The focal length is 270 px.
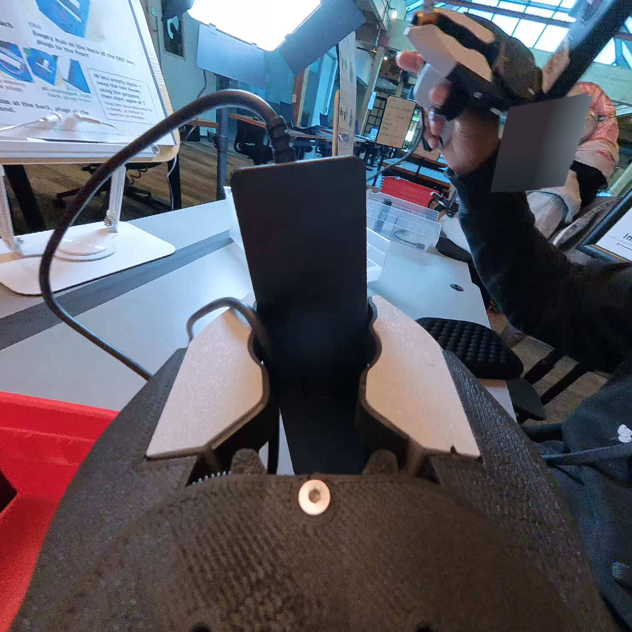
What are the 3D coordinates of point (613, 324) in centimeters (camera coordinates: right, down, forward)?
(39.4, 1.1, 35.1)

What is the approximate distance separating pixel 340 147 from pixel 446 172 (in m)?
0.860

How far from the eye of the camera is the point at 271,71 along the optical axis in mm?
4685

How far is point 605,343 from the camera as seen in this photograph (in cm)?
36.5

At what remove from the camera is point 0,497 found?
17.6 cm

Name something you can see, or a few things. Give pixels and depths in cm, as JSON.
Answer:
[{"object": "white stand", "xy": [78, 246], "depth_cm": 41.7}, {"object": "red bin", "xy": [37, 455], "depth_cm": 16.1}, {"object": "flat black USB hub", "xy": [301, 239], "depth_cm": 9.2}]

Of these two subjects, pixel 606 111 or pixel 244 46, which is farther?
pixel 606 111

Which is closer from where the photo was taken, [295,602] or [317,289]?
[295,602]

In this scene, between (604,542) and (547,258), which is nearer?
(604,542)

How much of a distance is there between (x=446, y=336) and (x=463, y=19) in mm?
382

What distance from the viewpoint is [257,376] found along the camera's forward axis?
0.081 m

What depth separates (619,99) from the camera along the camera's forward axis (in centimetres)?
409.2

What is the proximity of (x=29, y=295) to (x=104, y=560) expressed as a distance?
438mm

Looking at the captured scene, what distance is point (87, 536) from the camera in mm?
48

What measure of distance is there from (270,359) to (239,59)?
32.87 inches

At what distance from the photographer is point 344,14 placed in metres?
0.537

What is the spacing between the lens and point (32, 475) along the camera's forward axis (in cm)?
17.2

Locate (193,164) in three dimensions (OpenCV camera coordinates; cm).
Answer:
(-175.0, -215.3, 377.5)
